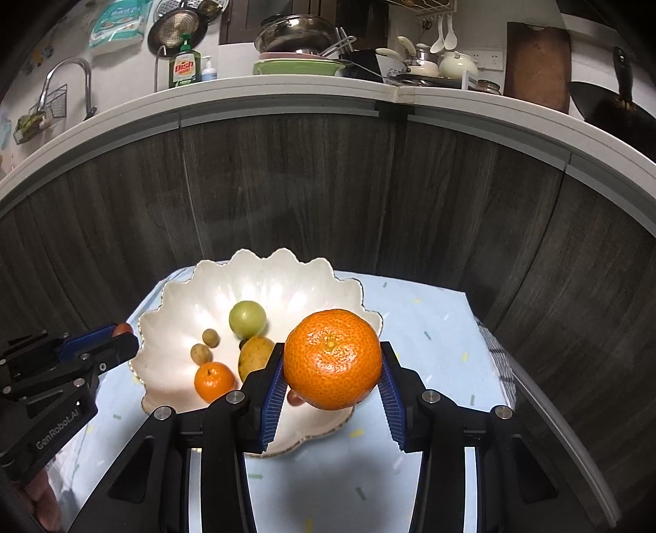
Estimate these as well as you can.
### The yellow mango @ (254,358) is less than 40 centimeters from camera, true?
Yes

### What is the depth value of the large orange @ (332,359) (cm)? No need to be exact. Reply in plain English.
About 9 centimeters.

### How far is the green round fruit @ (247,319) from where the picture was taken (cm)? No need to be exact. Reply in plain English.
The depth is 28 centimeters.

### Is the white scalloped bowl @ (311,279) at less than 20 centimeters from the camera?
No

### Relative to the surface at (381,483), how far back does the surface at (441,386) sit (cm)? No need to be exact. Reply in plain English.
The surface at (441,386) is farther by 8 centimeters.

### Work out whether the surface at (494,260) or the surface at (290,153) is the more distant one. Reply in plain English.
The surface at (290,153) sits farther back.

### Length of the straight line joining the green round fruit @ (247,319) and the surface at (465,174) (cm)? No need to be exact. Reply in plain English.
Estimated: 40 centimeters.

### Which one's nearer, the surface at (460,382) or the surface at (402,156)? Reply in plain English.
The surface at (460,382).

